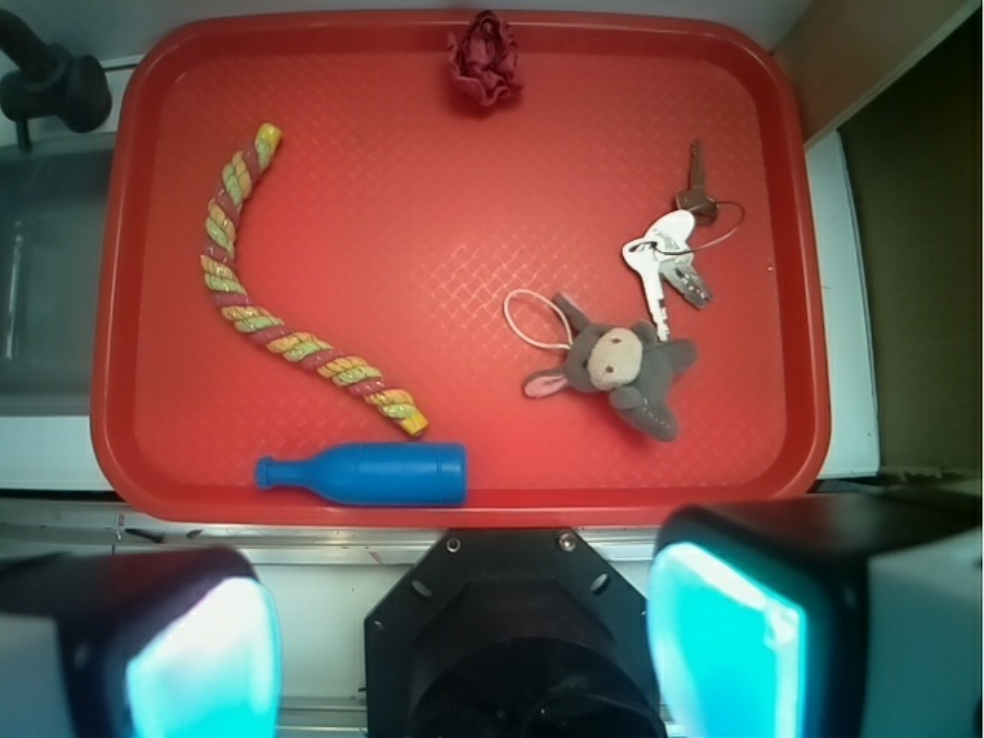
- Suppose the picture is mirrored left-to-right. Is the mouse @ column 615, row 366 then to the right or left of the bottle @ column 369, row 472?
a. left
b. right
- a. left
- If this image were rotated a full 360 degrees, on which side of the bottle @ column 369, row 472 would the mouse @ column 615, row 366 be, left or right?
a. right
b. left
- a. right
